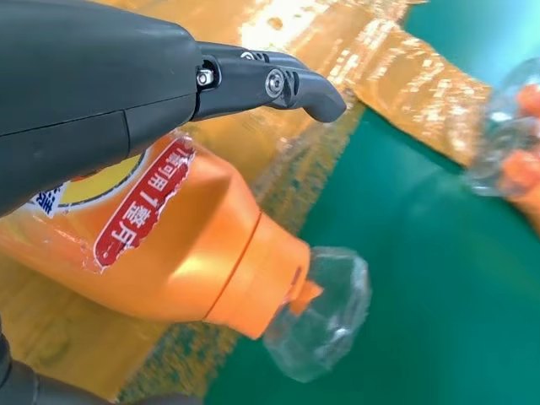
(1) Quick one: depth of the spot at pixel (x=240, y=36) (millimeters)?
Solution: 269
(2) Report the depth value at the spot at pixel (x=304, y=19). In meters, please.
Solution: 0.294
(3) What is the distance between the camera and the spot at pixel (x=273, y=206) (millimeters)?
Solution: 224
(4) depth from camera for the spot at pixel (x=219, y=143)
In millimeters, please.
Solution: 231
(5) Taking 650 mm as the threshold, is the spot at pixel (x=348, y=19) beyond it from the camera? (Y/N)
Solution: N
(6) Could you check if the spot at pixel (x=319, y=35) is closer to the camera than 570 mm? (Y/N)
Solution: Y
